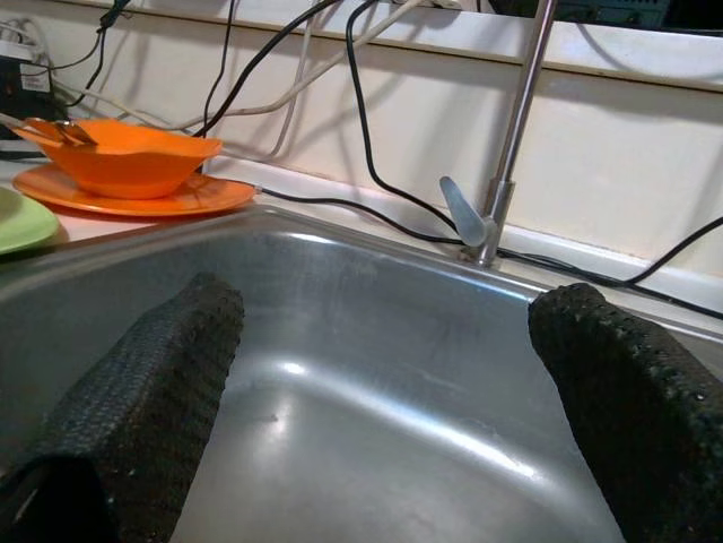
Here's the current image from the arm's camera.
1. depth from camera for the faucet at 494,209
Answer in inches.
17.5 in
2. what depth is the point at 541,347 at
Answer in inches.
3.8 in
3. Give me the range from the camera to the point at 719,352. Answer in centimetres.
36.2 cm
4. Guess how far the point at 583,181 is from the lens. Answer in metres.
0.465 m
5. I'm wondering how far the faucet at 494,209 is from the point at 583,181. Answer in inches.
4.2 in
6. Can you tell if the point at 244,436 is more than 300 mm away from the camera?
Yes
